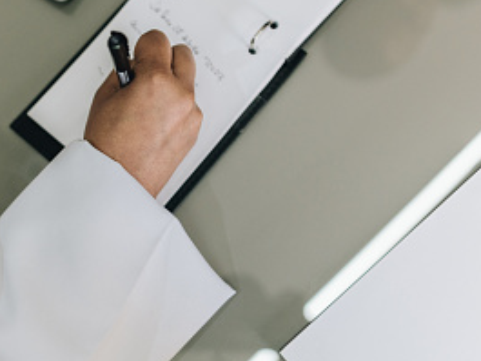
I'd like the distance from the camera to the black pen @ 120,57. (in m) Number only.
0.807

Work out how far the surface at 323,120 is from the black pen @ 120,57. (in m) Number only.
0.198

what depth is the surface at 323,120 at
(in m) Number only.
0.830

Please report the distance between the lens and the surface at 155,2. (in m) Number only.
0.882

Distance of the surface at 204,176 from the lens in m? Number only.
0.835

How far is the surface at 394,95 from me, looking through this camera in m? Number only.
0.826

